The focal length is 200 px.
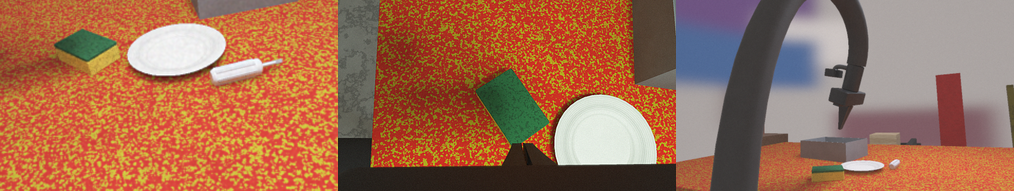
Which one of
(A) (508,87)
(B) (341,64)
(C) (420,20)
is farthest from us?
(B) (341,64)

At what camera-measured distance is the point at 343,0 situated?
3.322 feet

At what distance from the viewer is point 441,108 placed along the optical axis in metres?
0.304

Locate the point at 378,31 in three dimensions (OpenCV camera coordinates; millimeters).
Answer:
(-209, -105, 324)

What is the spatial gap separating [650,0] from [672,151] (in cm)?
24.6

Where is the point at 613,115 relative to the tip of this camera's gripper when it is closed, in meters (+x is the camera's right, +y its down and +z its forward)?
(0.157, -0.007, 0.163)

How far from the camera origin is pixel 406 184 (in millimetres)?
53

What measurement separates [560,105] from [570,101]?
18mm

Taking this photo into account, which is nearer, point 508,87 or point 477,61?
point 508,87

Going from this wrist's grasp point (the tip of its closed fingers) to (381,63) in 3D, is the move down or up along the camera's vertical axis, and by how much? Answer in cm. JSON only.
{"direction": "up", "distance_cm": 9.1}

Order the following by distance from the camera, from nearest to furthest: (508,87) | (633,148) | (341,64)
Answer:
(508,87) < (633,148) < (341,64)

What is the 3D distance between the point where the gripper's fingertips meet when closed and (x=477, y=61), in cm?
20.6

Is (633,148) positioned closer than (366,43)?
Yes

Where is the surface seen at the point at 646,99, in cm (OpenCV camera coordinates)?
(23.3, 0.7, 33.3)

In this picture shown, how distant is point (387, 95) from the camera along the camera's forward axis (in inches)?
11.90

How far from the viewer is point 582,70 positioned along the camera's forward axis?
1.102 feet

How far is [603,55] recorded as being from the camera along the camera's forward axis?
34.5 cm

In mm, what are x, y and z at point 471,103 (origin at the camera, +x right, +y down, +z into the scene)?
(-56, 12, 310)

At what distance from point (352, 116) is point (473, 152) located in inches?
34.75

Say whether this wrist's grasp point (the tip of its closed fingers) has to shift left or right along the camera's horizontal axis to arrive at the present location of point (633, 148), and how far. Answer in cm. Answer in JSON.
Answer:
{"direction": "right", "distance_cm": 18.4}

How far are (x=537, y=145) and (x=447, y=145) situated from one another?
0.135 m

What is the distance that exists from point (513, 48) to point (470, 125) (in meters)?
0.145

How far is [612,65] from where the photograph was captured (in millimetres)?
342

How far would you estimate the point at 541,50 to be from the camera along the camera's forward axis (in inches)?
13.30

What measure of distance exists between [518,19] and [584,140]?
22.9 centimetres

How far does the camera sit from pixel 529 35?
13.48 inches
